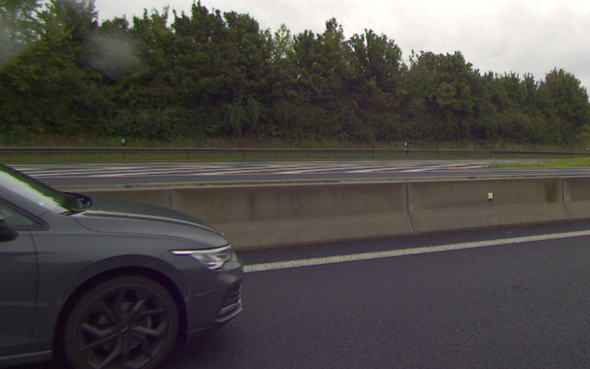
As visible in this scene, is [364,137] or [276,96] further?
[364,137]

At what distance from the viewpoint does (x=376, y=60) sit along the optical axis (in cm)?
5295

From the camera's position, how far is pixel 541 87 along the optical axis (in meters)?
69.9

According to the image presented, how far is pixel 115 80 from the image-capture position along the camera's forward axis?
4094cm

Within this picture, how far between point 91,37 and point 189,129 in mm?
9055

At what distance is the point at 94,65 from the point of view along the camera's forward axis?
40807mm

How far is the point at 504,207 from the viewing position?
9.03 meters

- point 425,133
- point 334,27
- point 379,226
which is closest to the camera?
point 379,226

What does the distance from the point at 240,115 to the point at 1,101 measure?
1562 centimetres

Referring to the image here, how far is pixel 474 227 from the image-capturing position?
850 centimetres

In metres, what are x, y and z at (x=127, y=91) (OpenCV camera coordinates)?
(-11.67, -6.45, 40.36)

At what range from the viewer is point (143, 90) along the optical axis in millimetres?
40650

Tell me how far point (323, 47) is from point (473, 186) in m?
43.3

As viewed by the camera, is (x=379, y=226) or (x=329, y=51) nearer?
(x=379, y=226)

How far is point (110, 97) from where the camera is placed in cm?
4113

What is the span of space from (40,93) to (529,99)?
2242 inches

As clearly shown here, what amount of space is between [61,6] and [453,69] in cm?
3980

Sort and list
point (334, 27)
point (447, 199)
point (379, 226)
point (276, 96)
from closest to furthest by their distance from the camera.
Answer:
point (379, 226) → point (447, 199) → point (276, 96) → point (334, 27)

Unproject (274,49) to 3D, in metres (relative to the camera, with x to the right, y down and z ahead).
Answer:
(-1.65, -11.11, 46.62)

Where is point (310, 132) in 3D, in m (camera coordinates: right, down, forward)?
(1.40, -4.44, 48.07)

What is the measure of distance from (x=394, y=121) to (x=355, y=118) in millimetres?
5263

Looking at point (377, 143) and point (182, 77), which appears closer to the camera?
point (182, 77)

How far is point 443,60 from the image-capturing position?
191 ft
